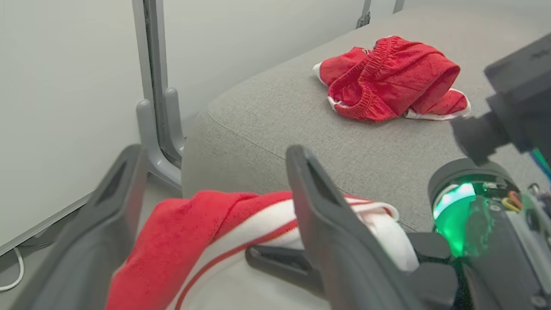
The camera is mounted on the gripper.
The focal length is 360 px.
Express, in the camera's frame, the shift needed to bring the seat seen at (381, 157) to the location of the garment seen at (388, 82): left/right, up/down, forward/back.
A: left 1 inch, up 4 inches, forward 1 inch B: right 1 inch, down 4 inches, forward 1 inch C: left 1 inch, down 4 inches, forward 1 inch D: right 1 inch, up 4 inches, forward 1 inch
D
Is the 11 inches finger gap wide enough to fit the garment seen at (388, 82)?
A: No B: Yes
B
